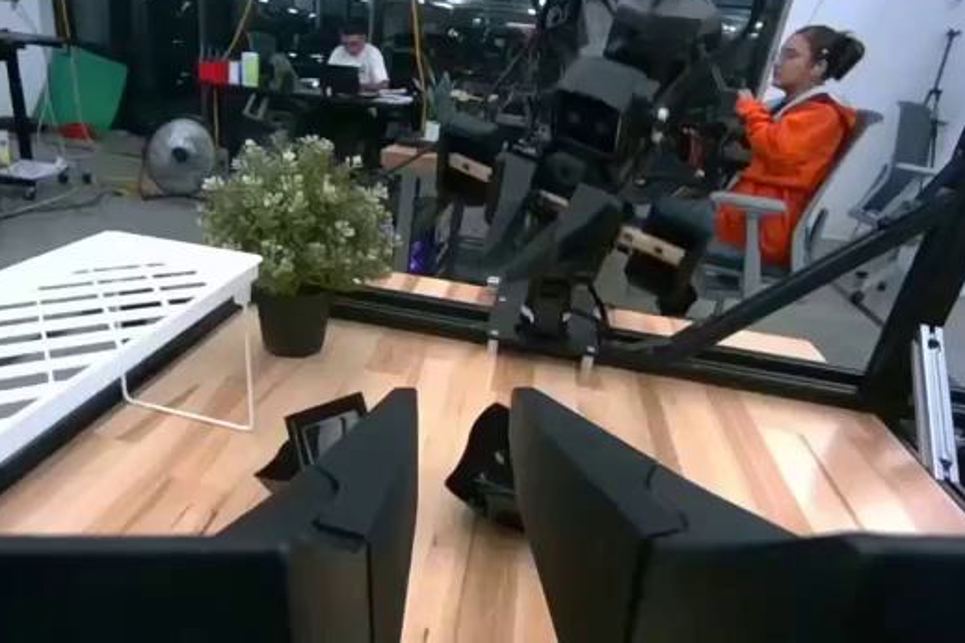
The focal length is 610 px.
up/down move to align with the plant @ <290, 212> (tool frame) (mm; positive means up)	-39
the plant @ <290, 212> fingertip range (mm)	437
